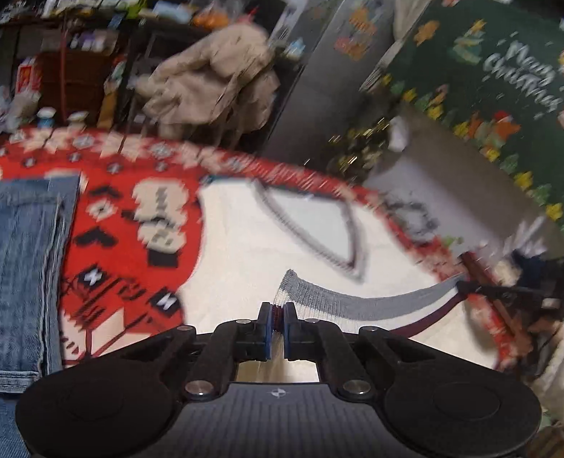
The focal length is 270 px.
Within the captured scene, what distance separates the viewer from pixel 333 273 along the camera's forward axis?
330 millimetres

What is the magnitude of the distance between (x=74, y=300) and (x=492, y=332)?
74.1cm

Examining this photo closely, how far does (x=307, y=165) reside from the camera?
1814mm

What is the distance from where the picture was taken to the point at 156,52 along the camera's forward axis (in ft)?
4.191

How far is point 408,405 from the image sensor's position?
0.152ft

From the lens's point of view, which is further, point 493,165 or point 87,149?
point 493,165

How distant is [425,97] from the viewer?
1.117 m

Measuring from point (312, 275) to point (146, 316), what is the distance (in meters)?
0.189

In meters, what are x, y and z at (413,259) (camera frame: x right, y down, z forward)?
(0.271, 0.060, 0.503)

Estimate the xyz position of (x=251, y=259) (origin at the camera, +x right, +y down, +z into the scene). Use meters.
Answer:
(-0.032, 0.032, 0.278)

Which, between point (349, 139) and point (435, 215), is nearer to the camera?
point (435, 215)

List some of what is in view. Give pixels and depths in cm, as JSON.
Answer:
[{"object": "white vest", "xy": [244, 247], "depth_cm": 28.9}]

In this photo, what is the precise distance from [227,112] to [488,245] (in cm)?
124.8

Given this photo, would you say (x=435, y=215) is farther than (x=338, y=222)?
Yes

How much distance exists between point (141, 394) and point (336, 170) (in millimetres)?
1619

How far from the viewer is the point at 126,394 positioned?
4.7 cm

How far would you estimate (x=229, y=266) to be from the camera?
0.256 m

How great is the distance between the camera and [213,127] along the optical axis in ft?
3.085
